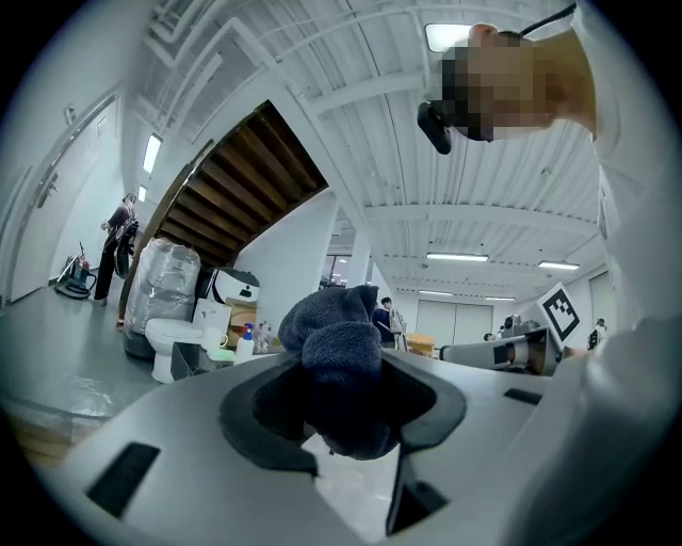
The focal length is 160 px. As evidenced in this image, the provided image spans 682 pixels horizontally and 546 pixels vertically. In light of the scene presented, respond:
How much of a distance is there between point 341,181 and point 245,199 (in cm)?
121.4

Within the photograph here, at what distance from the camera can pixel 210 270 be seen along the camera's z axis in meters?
1.635

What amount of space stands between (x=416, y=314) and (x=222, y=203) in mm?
5573

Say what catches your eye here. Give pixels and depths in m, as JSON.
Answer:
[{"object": "cloth", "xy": [339, 367], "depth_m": 0.071}]

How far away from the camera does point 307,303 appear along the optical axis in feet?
0.323

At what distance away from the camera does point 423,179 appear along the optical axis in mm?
1699

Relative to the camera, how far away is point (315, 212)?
2088 mm

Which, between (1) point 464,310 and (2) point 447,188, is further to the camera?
(1) point 464,310

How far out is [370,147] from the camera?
148.0cm

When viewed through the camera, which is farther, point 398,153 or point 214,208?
point 214,208

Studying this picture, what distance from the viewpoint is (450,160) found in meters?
1.336

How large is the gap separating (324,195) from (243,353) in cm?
218.0

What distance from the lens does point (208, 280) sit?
61.69 inches

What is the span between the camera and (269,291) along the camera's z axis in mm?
1904

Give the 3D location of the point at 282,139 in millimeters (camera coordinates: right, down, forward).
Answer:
(-597, -1395, 1353)

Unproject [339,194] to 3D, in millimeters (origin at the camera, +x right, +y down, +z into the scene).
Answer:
(-6, -1009, 1977)

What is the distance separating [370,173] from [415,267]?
297.6 centimetres

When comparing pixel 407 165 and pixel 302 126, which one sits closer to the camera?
pixel 302 126
